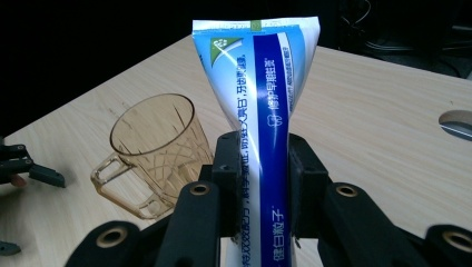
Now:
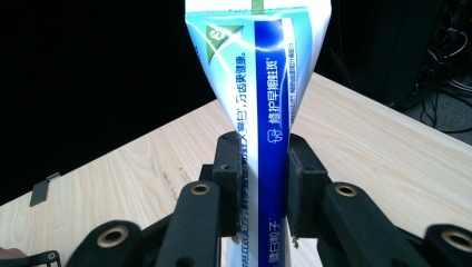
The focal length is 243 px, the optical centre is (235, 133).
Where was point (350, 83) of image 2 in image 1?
hidden
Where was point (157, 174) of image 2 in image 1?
[104, 111]
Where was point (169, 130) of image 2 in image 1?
[112, 83]
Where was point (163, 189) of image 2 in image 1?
[109, 118]
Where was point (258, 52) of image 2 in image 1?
moved
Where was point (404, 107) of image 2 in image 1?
hidden
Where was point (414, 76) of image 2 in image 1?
[333, 39]
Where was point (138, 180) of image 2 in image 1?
[88, 118]
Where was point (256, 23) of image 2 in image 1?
moved
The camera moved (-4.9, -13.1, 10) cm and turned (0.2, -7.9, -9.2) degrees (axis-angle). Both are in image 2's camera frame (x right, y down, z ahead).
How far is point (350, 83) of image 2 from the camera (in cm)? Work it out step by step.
In image 1: hidden, so can't triangulate
Depth by eye ≈ 129.5 cm
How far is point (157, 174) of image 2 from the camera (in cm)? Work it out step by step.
In image 1: (104, 111)
Lens distortion: small
Without the rotation = (104, 111) rotated by (-0.2, 7.9, 9.2) degrees = (149, 96)
Parallax in y = 96 - 174 = -78 px
Pixels from centre = 96 - 133 = -37 px
Depth = (focal length · move down - pixels from centre · move ahead) / parallax = (243 · (-13.1) - (-37) · 10) / (-78) = (-3183.3 - (-370)) / (-78) = -2813.3 / (-78) = 36.1 cm
